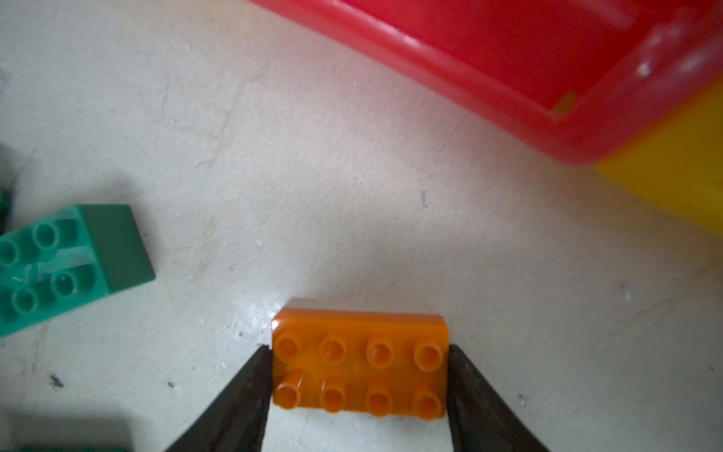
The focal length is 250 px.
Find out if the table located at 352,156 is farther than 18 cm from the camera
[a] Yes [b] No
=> [b] No
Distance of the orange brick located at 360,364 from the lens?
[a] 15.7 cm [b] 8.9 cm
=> [b] 8.9 cm
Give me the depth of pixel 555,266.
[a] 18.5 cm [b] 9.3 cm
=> [b] 9.3 cm
